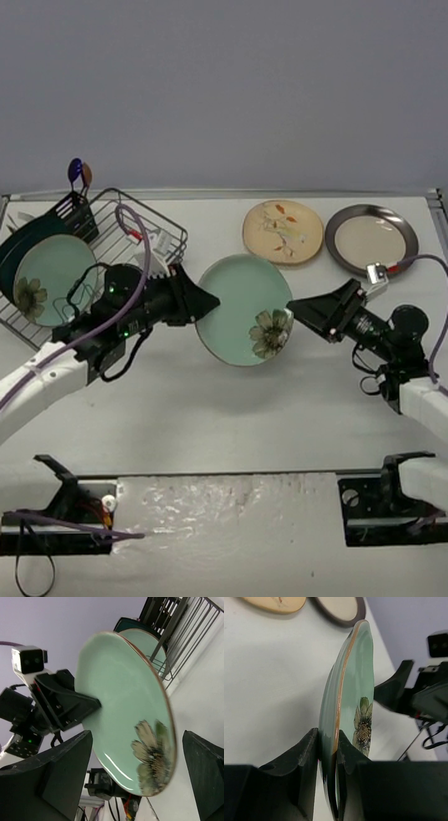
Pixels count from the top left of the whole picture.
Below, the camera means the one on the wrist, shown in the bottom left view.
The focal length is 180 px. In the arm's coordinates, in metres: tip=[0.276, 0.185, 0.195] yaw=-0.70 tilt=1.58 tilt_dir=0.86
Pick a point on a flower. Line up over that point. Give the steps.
Flower: at (152, 746)
Where the gripper would land: (168, 742)
Offset right in the image ≈ -0.034 m
Offset up in the image ≈ 0.014 m (as if seen from straight overhead; perspective puts the point's pixel below the landing spot)
Image right, in the arm's axes = (cos(yaw), sin(yaw)) = (cos(-0.70), sin(-0.70)) = (0.765, -0.644)
Image up, in the arm's axes = (-sin(yaw), cos(yaw)) = (0.644, 0.765)
Move = offset right * image right + offset up * image up = -0.034 * (0.765, -0.644) + 0.014 * (0.644, 0.765) = (-0.017, 0.033) m
Goal = tip + move = (0.276, 0.185) + (-0.017, 0.033) = (0.259, 0.218) m
Length of the move = sqrt((-0.017)^2 + 0.033^2) = 0.037 m
Lined up already (within 0.02 m)? 0.037 >= 0.02, so no
